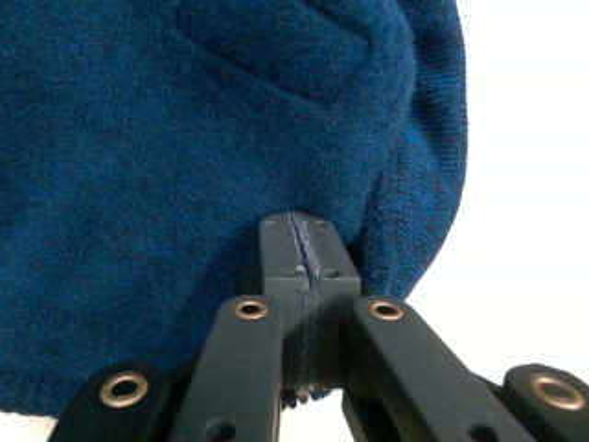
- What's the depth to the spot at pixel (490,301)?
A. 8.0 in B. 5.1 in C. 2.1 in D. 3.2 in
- B.
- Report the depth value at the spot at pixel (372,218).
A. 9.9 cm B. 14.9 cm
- A.
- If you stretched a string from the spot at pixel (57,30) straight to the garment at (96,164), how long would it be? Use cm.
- 3.1 cm
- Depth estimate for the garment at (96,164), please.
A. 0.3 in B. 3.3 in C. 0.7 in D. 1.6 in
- B.
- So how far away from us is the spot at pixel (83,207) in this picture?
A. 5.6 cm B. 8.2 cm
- B.
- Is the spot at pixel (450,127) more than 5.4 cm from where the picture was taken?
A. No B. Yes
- B.
